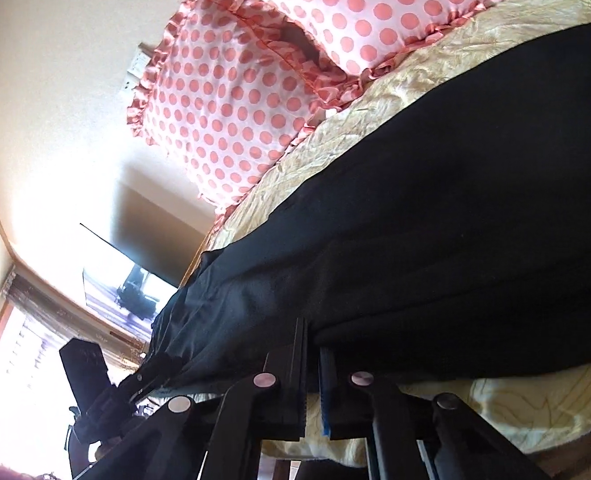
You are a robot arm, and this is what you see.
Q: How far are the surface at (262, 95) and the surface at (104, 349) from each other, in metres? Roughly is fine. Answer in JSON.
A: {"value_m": 3.52}
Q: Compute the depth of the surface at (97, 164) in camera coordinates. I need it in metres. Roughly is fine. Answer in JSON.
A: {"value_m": 0.85}
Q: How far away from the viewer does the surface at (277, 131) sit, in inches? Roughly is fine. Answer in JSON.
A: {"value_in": 20}
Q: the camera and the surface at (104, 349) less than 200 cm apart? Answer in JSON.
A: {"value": false}
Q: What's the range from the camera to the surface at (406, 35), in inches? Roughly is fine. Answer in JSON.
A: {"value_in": 12}
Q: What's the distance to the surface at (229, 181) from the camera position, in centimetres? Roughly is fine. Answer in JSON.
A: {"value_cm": 63}
